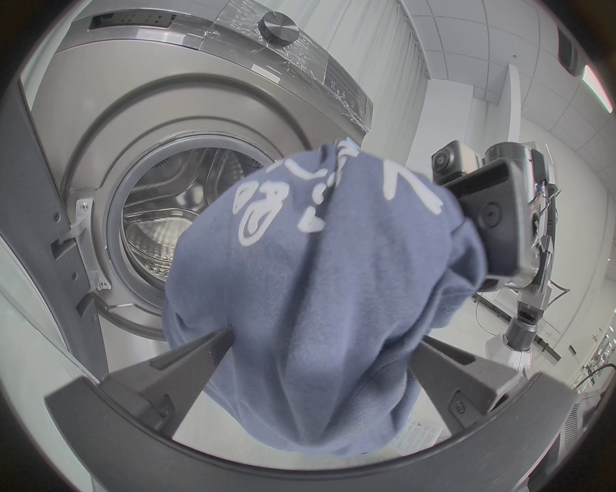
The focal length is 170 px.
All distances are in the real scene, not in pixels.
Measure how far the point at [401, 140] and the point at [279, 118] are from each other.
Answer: The distance of the point at [401, 140] from the point at [279, 118] is about 210.2 centimeters.
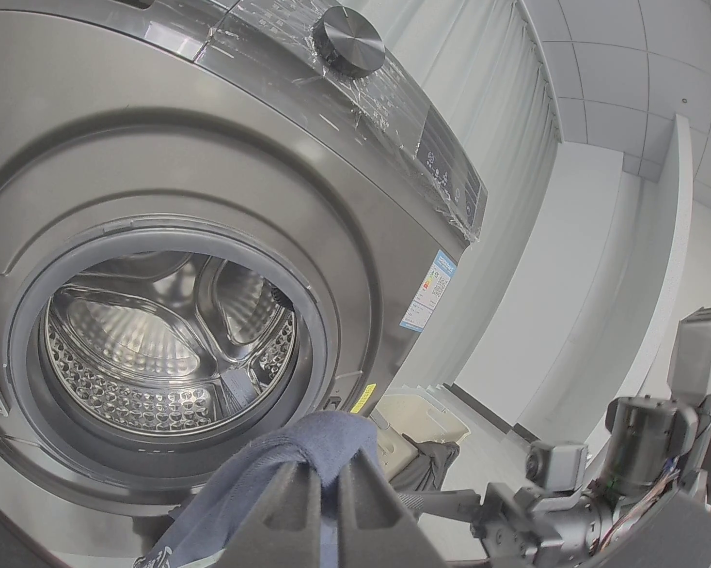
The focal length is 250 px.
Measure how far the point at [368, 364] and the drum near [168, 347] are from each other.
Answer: The distance of the point at [368, 364] from the drum near [168, 347] is about 40.4 centimeters.
